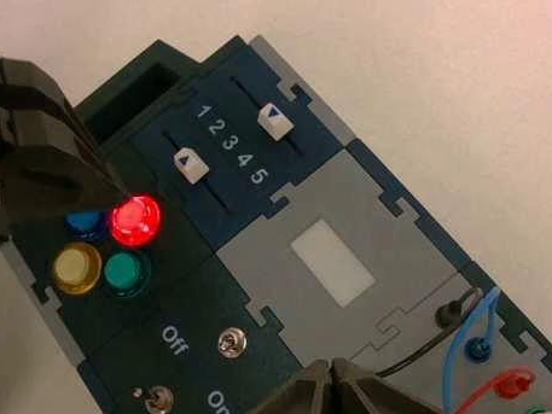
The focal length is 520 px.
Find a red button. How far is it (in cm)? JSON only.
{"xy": [137, 216], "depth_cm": 31.1}
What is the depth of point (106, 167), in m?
0.26
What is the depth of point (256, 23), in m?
0.34
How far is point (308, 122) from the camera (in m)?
0.31
